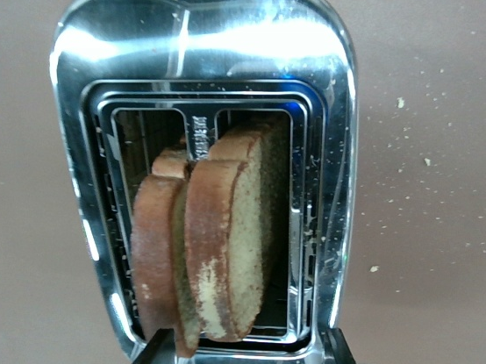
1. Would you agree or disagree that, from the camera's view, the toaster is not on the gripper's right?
agree
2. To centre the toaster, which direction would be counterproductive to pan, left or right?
right
